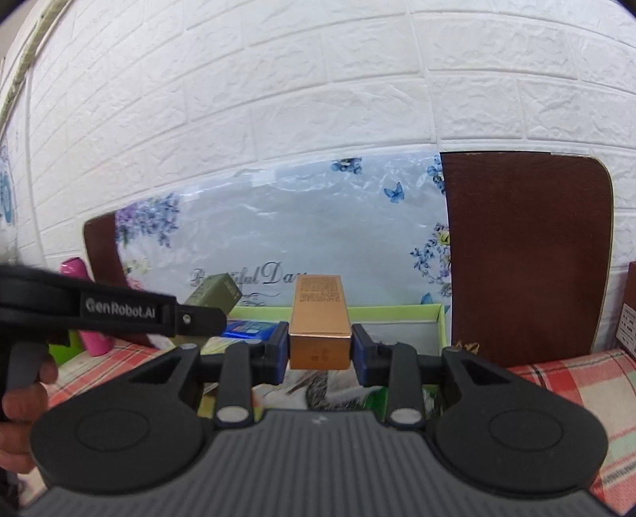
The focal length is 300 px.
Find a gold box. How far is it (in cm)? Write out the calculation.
Pixel: (320, 322)
Opposite edges: (289, 322), (349, 322)
Span in the image = 349 − 289 = 60 px
Actual span ≈ 2.7 cm
Depth = focal length × actual span ÷ span in the image = 300 × 2.7 ÷ 60 = 13.5 cm
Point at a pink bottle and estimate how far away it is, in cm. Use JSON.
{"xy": [94, 342], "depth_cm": 44.3}
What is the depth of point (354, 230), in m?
0.298
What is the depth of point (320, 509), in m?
0.033
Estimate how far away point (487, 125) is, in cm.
24.7
